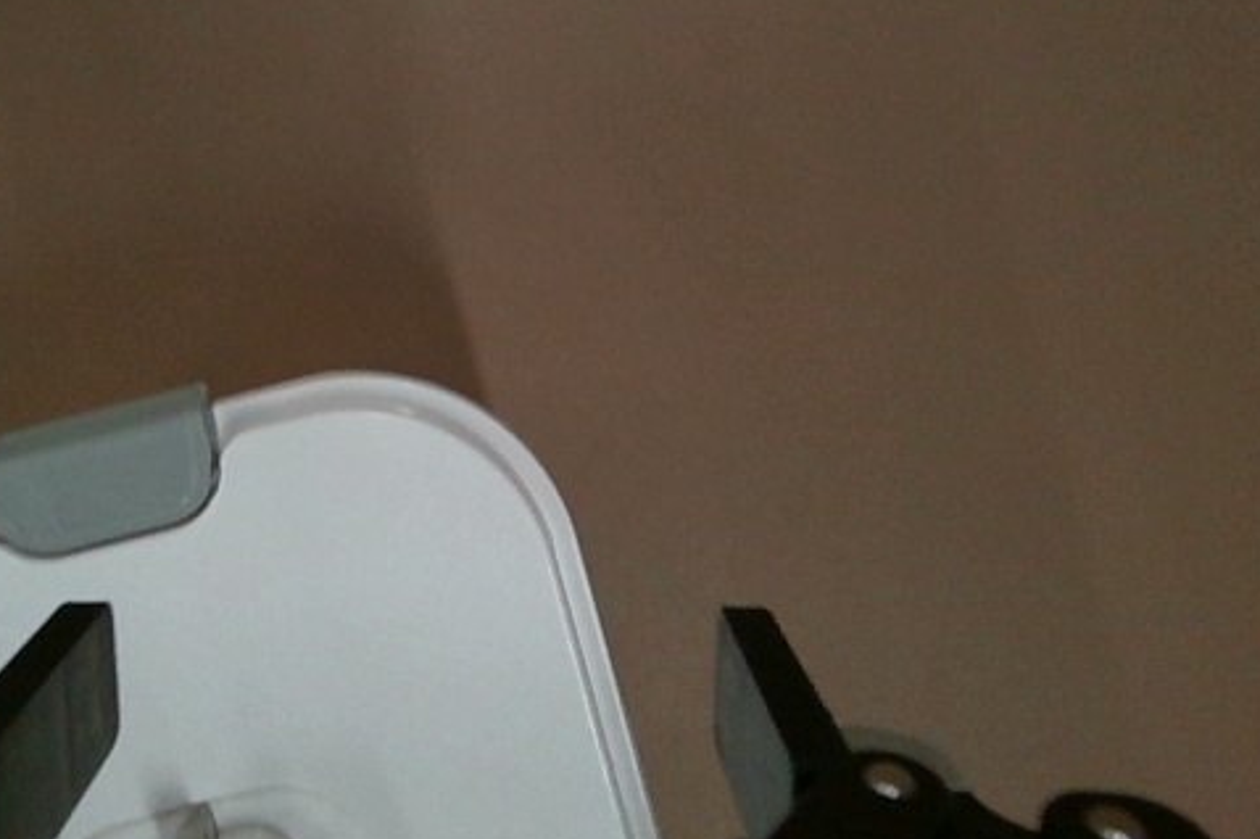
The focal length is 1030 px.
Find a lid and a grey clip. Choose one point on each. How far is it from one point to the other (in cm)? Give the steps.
Lid: at (362, 652), depth ≈ 27.1 cm
Grey clip: at (117, 473), depth ≈ 26.4 cm
Difference across the image ≈ 8.0 cm
Depth difference = 27.1 - 26.4 = 0.7 cm
Distance = sqrt(difference across the image^2 + depth difference^2) = sqrt(8.0^2 + 0.7^2) = 8.0 cm
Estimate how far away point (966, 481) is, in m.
0.42
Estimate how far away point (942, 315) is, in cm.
42.4
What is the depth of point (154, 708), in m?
0.27
